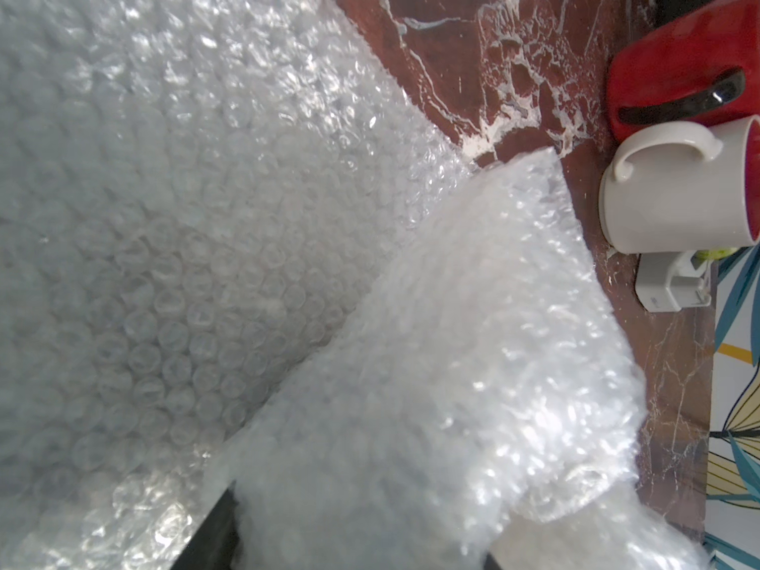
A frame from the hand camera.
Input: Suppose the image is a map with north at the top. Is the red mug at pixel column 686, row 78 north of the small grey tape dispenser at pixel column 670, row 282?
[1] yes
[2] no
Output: [1] yes
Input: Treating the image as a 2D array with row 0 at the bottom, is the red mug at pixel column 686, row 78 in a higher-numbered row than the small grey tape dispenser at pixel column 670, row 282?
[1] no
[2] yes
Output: [2] yes
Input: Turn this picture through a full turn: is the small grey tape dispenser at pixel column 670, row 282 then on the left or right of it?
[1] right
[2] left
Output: [1] right
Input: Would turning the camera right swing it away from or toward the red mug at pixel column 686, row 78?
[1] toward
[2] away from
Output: [1] toward
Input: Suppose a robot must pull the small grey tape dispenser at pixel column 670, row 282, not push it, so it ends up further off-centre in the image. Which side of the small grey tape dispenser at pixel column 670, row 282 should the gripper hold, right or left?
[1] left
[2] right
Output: [2] right
